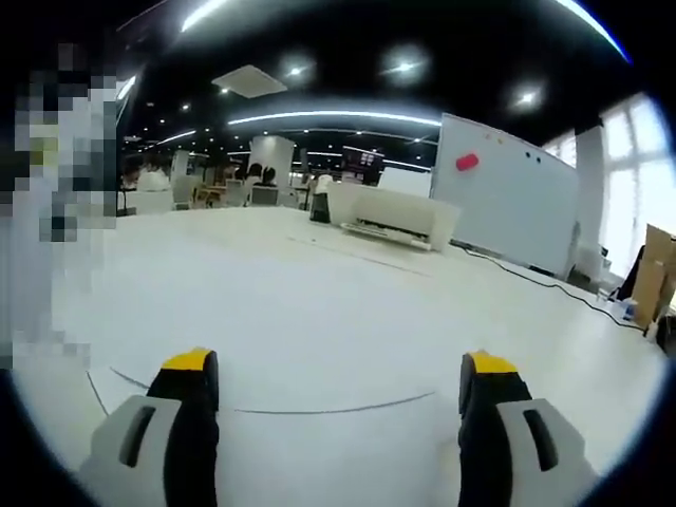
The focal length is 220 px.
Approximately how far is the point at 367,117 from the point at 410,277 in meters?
4.606

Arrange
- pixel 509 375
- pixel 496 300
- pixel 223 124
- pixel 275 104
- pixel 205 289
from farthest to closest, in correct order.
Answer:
pixel 223 124 > pixel 275 104 > pixel 496 300 > pixel 205 289 > pixel 509 375

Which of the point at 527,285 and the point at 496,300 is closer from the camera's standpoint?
the point at 496,300

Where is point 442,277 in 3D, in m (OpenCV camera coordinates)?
(0.187, 0.037, 0.371)

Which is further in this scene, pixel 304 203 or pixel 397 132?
pixel 397 132

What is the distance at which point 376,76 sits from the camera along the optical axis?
2.392 meters

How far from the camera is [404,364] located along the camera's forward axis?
139 mm

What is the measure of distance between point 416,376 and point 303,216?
2.692 ft

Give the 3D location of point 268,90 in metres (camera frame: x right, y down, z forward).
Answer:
(-1.106, -2.629, 2.646)

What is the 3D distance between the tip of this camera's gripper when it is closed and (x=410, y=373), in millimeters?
45

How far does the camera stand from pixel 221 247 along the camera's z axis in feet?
1.038

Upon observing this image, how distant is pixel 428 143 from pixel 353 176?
2904 millimetres

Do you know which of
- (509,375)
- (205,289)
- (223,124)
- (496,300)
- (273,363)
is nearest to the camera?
(509,375)

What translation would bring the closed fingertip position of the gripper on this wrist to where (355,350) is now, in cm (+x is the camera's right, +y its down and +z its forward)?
(0.1, 1.2, 2.3)

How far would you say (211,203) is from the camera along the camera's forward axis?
3837 millimetres

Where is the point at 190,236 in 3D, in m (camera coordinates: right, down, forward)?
(-0.278, -0.039, 0.348)

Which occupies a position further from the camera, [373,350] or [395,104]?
[395,104]

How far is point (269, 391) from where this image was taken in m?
0.100

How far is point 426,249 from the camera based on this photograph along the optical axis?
609 millimetres

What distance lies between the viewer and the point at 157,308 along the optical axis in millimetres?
134

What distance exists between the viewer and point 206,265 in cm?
24.1

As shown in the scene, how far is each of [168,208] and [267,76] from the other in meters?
2.234

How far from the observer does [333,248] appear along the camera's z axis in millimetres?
432

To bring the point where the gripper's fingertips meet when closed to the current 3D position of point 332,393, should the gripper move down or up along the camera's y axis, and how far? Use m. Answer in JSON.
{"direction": "down", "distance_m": 0.021}

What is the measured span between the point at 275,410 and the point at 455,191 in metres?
1.022

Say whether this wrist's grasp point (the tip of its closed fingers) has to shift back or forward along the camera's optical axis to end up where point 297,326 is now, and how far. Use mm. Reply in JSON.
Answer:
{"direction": "forward", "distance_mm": 39}

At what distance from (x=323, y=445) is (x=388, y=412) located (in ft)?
0.135
